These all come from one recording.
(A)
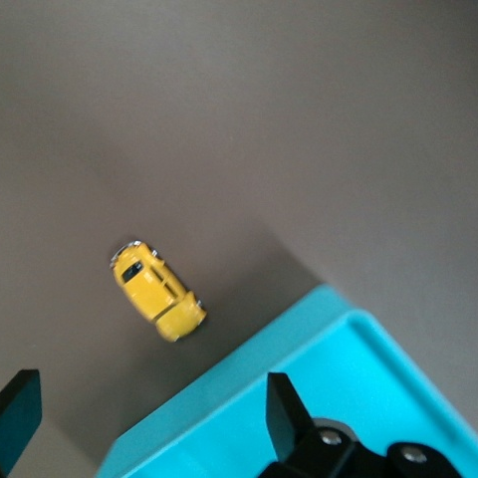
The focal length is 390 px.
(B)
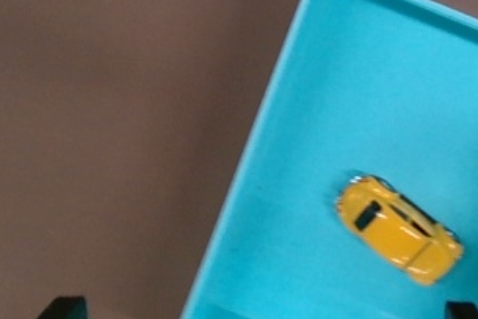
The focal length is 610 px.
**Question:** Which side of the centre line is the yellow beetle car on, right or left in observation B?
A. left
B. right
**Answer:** B

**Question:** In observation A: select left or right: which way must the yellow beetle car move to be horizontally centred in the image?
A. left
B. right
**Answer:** B

